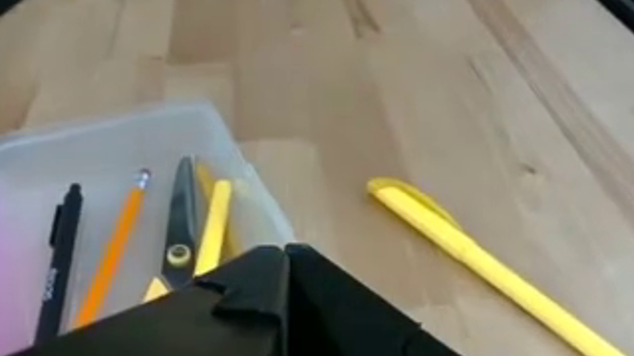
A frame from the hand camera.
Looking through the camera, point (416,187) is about 344 millimetres away.
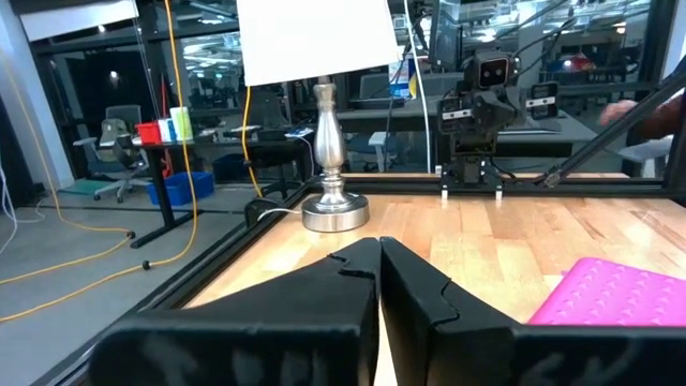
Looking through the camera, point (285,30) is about 496 millimetres away.
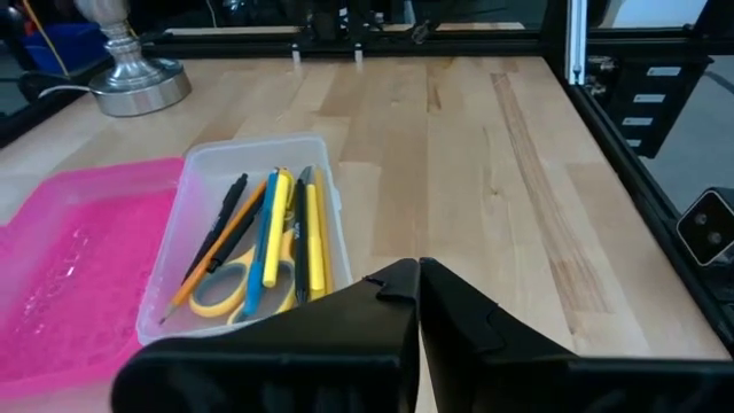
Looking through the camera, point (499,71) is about 564 millimetres away.
